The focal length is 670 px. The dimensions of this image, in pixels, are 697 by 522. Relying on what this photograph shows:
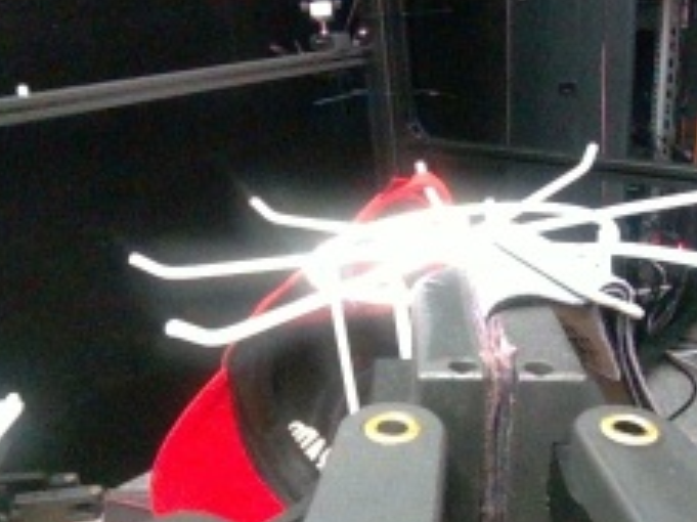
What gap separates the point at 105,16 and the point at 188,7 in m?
0.16

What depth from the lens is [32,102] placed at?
1098 mm

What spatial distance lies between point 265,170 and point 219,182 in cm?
11.3

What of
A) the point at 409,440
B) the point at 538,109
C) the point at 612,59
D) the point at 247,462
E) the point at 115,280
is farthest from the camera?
the point at 538,109

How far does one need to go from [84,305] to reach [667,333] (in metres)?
1.58

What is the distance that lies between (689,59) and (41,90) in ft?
5.44

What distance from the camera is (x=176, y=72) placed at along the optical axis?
1.31 metres

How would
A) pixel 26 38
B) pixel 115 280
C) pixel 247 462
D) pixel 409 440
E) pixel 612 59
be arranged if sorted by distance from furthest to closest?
pixel 612 59 → pixel 115 280 → pixel 26 38 → pixel 247 462 → pixel 409 440

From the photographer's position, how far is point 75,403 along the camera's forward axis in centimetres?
128.7

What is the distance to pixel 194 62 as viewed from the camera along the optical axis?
4.379 ft

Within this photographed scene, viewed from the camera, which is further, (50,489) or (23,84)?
(23,84)

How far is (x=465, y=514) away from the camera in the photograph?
8.1 cm

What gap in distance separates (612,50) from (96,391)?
1257 mm

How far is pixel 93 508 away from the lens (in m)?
0.42

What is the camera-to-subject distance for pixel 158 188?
4.325 ft

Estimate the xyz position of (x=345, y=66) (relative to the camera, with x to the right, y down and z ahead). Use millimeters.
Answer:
(-3, -427, 1494)

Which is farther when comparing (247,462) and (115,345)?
(115,345)

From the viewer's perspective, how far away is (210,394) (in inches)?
15.22

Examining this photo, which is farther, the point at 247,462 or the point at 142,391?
the point at 142,391

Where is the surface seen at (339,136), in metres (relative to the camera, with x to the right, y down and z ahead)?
(-0.018, -0.286, 1.570)

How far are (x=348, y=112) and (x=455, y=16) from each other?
1.166 feet

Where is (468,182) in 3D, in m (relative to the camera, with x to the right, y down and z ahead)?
(0.286, -0.184, 1.574)

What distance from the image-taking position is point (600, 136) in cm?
146.2
